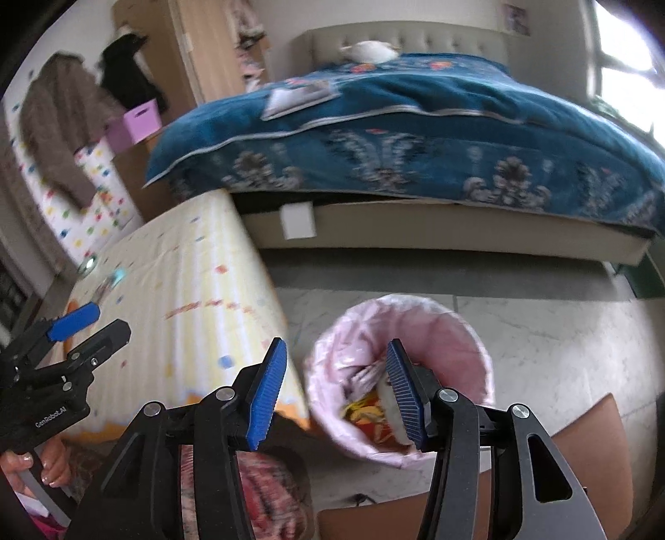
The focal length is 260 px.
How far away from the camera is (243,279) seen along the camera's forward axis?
1.225ft

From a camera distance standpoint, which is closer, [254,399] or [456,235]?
[254,399]

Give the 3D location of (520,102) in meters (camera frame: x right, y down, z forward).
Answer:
(0.368, -0.358, 0.310)

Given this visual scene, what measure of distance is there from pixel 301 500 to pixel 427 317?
44.5cm

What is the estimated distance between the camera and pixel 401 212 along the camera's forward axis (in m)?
0.61

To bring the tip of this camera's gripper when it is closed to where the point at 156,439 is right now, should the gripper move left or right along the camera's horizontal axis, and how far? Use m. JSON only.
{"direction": "left", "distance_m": 0.052}

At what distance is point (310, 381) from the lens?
35.2 centimetres

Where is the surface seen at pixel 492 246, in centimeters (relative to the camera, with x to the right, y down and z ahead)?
(44.5, -10.2, 62.8)

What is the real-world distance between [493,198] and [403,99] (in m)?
0.30

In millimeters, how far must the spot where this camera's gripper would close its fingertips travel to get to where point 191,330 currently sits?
205

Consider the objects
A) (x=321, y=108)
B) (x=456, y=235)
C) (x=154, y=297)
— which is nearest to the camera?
(x=154, y=297)

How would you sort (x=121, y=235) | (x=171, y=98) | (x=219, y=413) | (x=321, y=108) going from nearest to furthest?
(x=219, y=413), (x=321, y=108), (x=171, y=98), (x=121, y=235)

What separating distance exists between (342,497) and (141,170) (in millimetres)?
1839

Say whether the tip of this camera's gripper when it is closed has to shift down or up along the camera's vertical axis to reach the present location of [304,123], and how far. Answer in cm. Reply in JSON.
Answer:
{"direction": "up", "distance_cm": 35.5}

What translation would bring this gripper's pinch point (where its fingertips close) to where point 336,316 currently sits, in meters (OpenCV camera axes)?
(-0.001, 0.066, 0.631)

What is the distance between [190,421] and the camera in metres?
0.06

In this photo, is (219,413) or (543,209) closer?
(219,413)

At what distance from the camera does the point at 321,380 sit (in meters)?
0.37

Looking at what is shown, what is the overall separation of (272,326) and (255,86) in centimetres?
248.0

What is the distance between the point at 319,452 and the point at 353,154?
2.193ft

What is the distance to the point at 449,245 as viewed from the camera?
664mm

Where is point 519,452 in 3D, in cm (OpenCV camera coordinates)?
(5.1, 4.7, 4.5)

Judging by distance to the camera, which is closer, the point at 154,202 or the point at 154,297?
the point at 154,297

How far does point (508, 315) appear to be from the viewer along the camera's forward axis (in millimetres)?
649

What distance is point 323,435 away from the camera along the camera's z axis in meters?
0.30

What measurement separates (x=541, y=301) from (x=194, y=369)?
0.93 m

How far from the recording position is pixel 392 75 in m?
0.39
